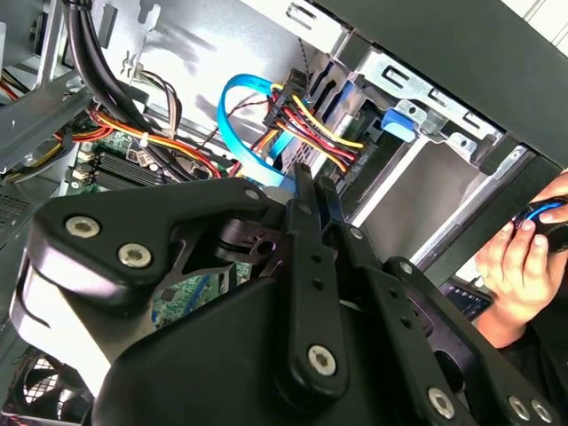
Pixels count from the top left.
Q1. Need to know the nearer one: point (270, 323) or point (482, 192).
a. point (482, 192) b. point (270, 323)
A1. b. point (270, 323)

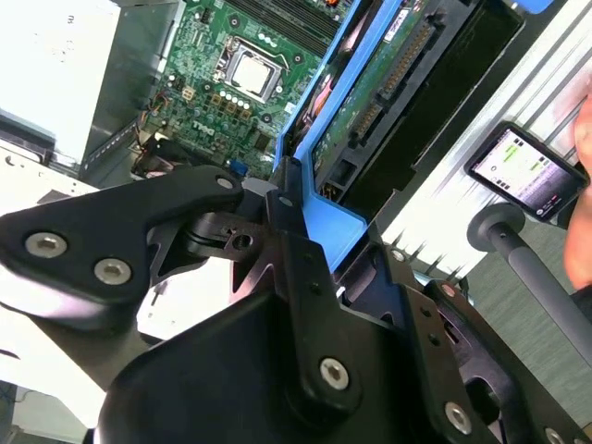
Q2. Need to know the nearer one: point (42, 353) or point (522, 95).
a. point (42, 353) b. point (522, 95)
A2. a. point (42, 353)

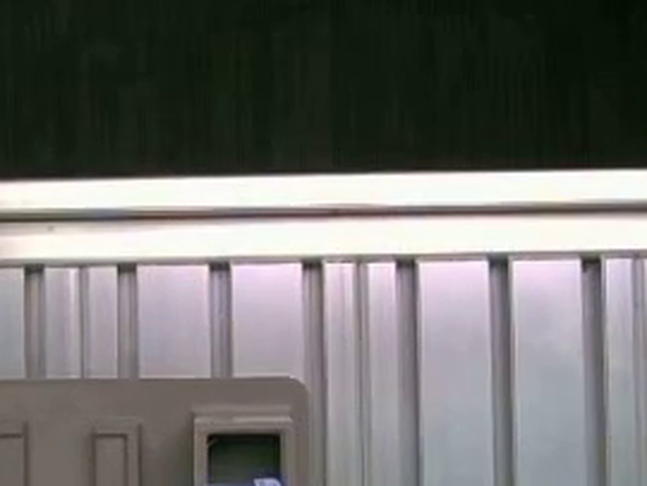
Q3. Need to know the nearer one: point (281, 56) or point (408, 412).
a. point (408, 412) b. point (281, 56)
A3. a. point (408, 412)

